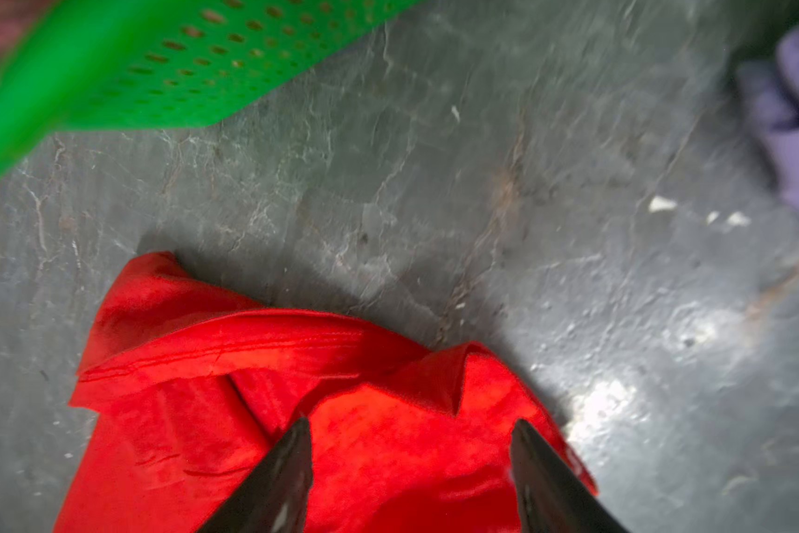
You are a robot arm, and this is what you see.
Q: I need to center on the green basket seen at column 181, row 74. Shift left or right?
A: left
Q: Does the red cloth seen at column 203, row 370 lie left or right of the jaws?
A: left
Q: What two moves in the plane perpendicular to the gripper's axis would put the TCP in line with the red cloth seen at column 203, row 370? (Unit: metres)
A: 0.108 left, then 0.038 down
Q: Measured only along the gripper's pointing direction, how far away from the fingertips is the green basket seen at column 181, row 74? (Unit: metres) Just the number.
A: 0.053
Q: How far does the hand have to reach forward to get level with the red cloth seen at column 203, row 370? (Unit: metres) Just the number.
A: 0.060
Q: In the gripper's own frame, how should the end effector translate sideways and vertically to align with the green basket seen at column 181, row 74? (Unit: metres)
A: 0.073 left, then 0.090 up
